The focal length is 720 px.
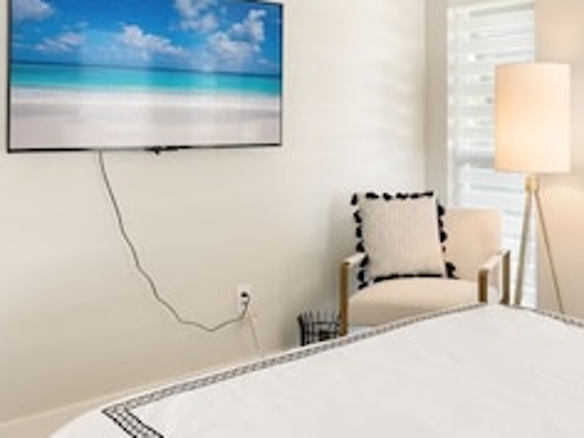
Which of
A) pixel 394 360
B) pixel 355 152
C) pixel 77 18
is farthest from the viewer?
pixel 355 152

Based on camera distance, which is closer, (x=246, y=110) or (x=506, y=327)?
(x=506, y=327)

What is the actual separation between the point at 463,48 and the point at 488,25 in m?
0.21

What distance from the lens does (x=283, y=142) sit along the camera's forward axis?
3.76 m

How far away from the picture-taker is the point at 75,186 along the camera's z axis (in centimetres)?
323

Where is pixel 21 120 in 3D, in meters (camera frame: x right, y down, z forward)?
(-1.05, -0.41, 3.01)

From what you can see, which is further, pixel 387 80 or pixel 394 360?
pixel 387 80

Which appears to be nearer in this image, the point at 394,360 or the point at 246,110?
the point at 394,360

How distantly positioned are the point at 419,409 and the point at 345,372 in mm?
311

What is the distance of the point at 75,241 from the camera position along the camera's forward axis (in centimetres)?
327

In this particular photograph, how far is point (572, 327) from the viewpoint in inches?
89.4

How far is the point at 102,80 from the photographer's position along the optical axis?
314cm

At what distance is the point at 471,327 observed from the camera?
2291mm

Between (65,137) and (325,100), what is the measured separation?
139 cm

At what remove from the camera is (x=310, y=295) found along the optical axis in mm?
4004

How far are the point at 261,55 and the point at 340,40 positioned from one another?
0.57 metres

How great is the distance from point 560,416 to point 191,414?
0.83 m

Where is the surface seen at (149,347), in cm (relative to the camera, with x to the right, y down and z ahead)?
(-62, 56, 355)

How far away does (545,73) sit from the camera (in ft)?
10.7

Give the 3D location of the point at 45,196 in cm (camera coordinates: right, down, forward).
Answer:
(-100, -12, 318)

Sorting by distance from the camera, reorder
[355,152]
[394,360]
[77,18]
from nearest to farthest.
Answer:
1. [394,360]
2. [77,18]
3. [355,152]

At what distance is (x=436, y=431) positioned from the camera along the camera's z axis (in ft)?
5.16

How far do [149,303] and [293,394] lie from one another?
1786 millimetres
